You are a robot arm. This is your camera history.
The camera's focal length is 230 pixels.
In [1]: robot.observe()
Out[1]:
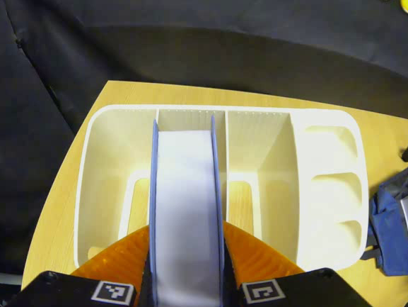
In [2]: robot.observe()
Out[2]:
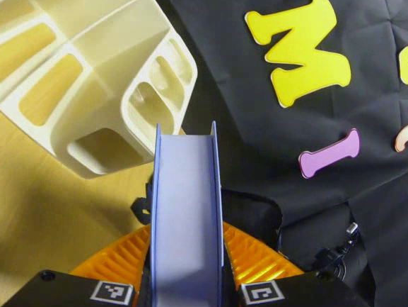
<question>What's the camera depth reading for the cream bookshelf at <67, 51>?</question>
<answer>29.3cm.</answer>
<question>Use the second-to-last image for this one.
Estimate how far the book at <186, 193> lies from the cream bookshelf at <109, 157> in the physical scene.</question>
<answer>20.3cm.</answer>
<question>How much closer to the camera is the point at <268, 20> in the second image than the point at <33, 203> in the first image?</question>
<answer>22.3cm.</answer>
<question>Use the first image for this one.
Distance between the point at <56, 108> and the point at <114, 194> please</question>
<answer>53.3cm.</answer>
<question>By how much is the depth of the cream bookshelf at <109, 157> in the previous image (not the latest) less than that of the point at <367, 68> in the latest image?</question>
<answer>28.6cm.</answer>
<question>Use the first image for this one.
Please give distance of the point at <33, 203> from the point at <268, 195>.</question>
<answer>91.1cm.</answer>
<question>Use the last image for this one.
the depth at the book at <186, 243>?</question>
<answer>10.9cm.</answer>
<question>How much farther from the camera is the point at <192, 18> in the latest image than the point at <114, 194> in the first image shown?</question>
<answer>17.7cm.</answer>
